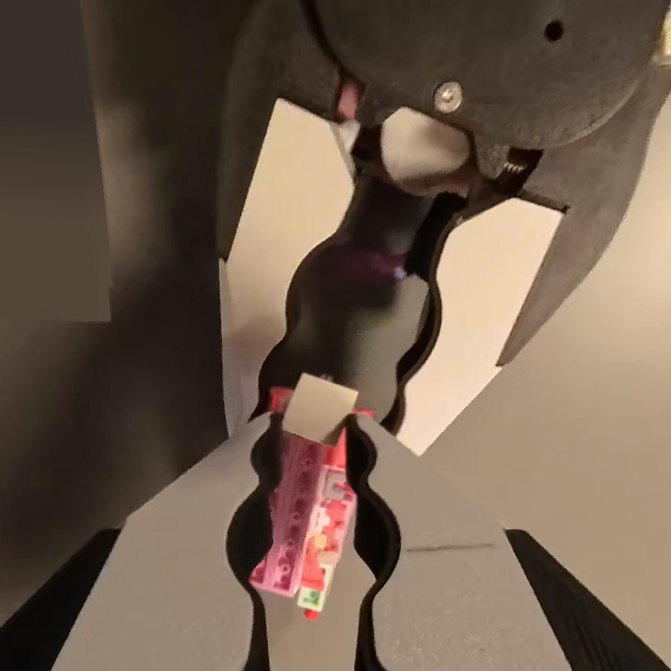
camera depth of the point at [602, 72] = 138 mm.
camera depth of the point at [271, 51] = 147 mm.
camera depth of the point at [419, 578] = 80 mm.
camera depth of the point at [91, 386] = 219 mm.
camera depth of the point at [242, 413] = 175 mm.
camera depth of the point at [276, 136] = 152 mm.
